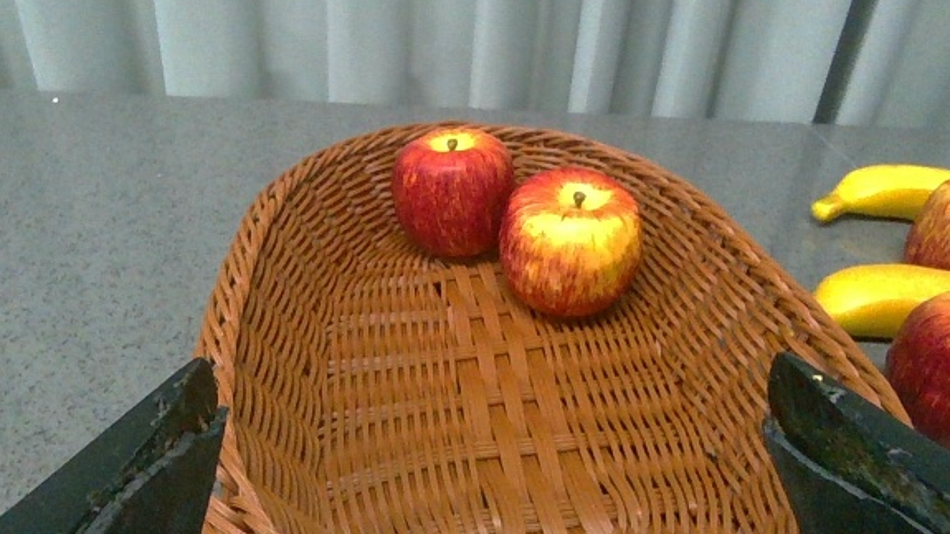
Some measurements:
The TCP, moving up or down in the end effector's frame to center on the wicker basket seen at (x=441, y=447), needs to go 14.0 cm down.
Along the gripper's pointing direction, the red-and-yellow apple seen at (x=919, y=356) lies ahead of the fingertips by 13.2 cm.
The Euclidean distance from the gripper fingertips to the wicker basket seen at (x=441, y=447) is 17.6 cm.
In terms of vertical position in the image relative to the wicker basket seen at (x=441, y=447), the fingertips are further up.
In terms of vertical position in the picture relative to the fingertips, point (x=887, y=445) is further down.
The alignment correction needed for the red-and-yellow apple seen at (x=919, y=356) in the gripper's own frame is 20.0 cm to the right and 11.4 cm down.
